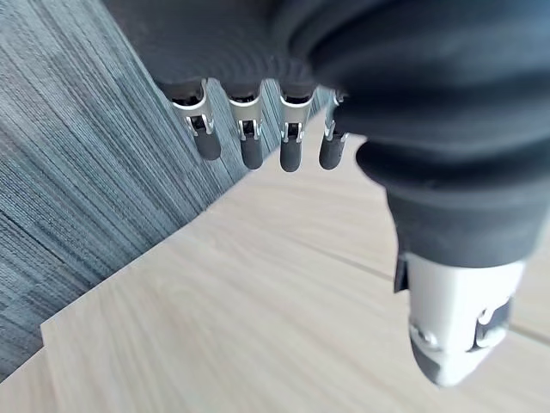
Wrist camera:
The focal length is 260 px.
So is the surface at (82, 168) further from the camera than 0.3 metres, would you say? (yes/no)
Yes.
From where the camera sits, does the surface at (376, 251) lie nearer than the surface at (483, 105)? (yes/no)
No.
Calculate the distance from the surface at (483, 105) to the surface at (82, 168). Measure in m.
0.674 metres.
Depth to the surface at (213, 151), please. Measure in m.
0.178 metres.
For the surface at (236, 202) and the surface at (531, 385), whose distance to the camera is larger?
The surface at (236, 202).
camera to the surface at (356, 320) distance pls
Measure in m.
0.354 metres.
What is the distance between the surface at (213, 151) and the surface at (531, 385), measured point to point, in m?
0.370 metres.
